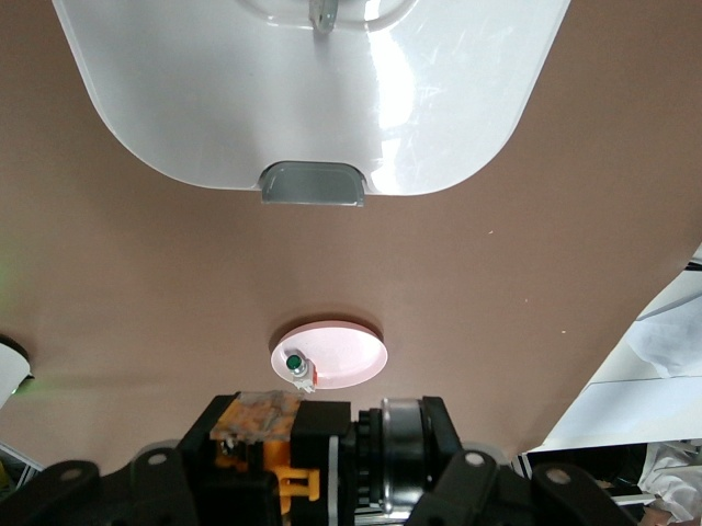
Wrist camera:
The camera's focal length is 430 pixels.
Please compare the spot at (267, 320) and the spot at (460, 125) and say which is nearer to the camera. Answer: the spot at (460, 125)
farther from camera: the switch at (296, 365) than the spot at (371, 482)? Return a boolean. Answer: true
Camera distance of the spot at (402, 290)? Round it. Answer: around 23 inches
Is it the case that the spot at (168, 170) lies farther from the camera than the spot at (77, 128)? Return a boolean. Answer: false
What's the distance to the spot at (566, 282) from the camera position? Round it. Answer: around 24 inches
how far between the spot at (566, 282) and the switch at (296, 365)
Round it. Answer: around 17 inches
